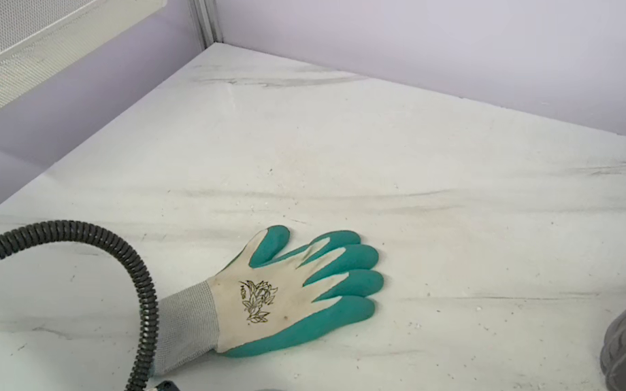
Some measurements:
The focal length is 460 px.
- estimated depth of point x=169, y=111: 684 millimeters
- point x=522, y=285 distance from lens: 414 millimeters
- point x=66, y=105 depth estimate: 658 millimeters
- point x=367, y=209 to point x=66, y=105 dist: 474 millimeters
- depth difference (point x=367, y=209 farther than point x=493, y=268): 67 millimeters
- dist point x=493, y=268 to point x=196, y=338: 275 millimeters
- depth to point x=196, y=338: 389 millimeters
